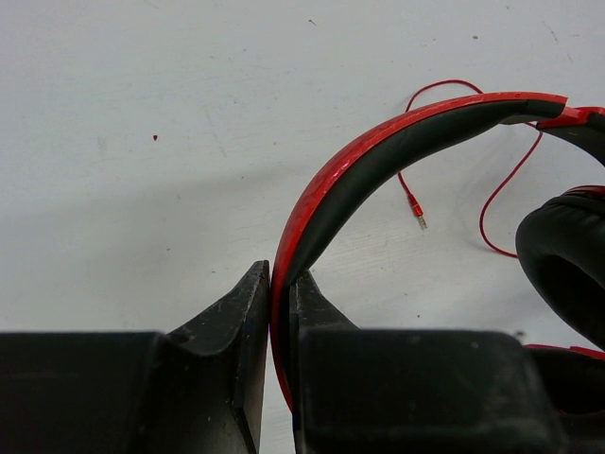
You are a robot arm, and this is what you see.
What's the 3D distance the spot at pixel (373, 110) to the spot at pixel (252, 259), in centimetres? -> approximately 21.4 cm
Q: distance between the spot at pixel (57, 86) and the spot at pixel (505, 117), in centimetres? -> approximately 41.7 cm
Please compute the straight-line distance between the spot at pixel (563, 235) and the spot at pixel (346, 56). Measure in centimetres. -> approximately 35.0 cm
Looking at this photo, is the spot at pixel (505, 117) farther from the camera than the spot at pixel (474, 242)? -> no
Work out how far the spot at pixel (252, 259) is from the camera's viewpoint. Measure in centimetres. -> approximately 35.6 cm
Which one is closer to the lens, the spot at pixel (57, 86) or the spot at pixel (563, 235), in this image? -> the spot at pixel (563, 235)
